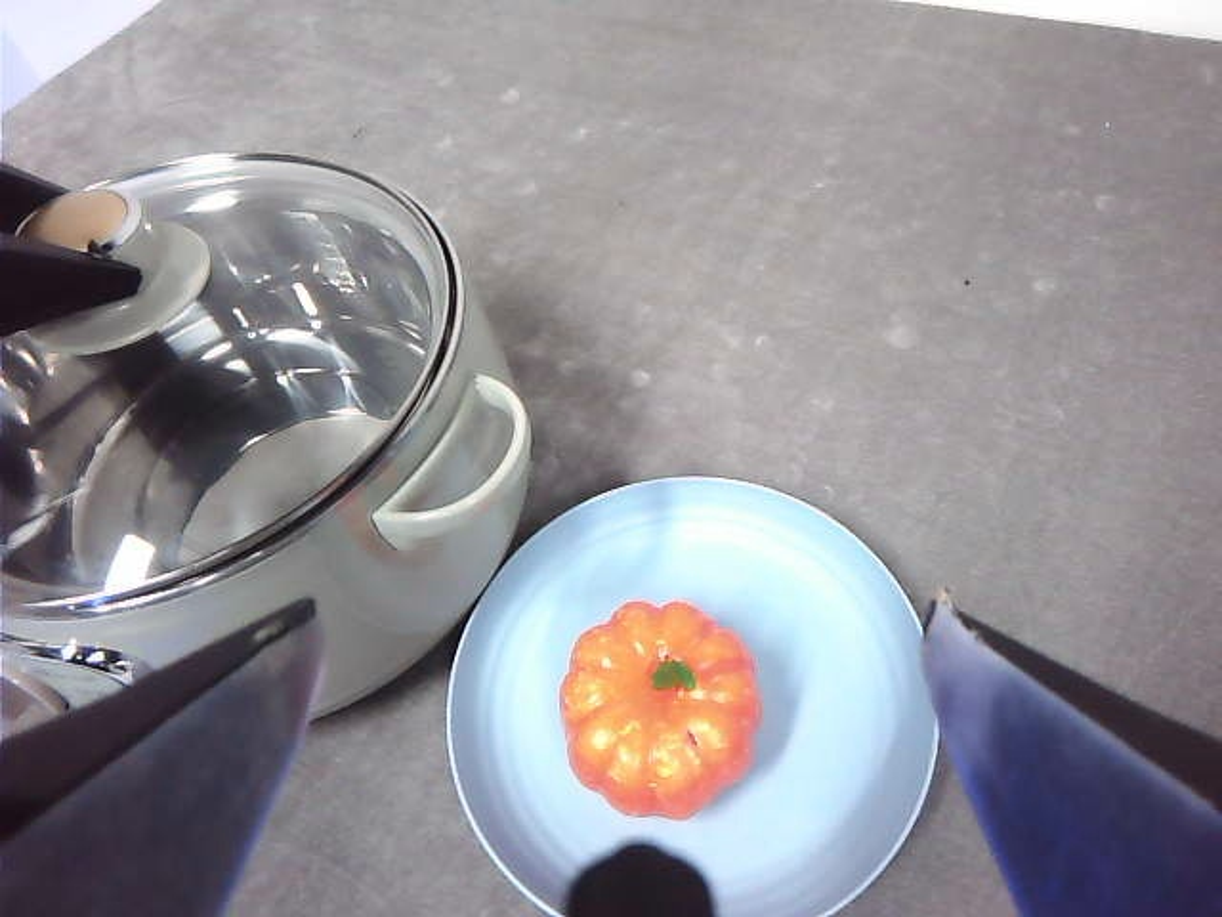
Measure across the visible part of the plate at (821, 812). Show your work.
Real size ≈ 16.3 cm
Opposite edges: (692, 478), (692, 862)
Size in pixels = 862 - 478 = 384 px
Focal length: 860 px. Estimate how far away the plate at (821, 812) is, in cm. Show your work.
Distance from the camera = focal length × real size / size in pixels = 860 × 16.3 / 384 = 36.5 cm
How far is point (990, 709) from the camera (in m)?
0.108
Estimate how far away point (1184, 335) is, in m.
0.450
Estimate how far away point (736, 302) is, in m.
0.502
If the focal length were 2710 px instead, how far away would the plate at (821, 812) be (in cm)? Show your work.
Distance from the camera = focal length × real size / size in pixels = 2710 × 16.3 / 384 = 115.0 cm
